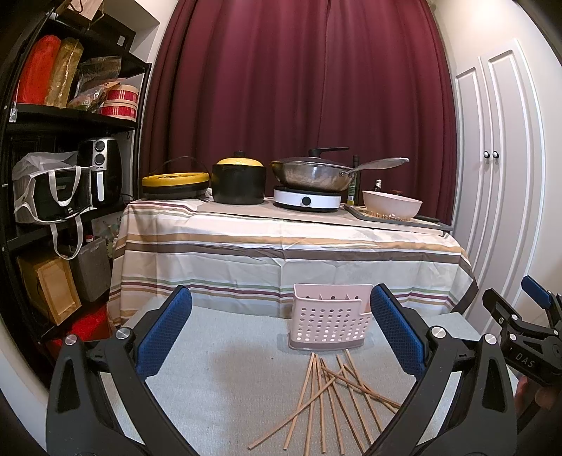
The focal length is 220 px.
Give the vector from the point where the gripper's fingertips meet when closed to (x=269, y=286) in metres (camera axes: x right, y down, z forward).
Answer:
(-0.036, 0.149, 0.514)

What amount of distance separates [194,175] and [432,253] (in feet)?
2.97

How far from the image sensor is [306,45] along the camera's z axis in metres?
0.90

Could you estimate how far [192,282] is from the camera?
2.182 ft

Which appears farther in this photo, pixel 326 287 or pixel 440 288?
pixel 440 288

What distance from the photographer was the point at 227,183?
763 millimetres

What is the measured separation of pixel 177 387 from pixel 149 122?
48.16 inches

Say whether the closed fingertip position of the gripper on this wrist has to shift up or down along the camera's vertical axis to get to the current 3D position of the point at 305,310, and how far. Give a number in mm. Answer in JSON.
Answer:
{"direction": "down", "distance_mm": 136}

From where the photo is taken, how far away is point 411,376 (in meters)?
0.33

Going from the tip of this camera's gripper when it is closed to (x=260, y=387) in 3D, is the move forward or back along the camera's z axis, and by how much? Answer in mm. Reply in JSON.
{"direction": "forward", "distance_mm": 199}

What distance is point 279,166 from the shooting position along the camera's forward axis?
28.91 inches

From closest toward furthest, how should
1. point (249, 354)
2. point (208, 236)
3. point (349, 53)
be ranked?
point (249, 354) < point (208, 236) < point (349, 53)

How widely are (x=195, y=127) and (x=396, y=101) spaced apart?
1128mm

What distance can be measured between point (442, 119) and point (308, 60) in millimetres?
791

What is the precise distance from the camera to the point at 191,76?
0.94 m

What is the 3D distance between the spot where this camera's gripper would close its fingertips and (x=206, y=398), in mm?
342

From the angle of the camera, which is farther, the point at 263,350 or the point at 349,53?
the point at 349,53

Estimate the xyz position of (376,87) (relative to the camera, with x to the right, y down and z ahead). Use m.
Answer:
(0.527, -0.779, 0.939)

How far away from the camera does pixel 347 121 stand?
1007 millimetres

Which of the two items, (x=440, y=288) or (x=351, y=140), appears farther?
(x=351, y=140)

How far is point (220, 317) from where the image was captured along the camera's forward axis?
52.9 centimetres

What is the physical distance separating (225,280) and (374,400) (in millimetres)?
538

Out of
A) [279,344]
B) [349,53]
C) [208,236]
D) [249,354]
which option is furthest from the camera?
[349,53]

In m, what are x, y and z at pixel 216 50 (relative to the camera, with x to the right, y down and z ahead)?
(-0.372, -1.016, 0.899)

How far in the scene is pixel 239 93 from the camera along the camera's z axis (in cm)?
100.5

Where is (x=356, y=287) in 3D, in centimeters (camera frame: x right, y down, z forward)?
(17.5, 14.1, 47.2)

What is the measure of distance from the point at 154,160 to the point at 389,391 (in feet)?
4.49
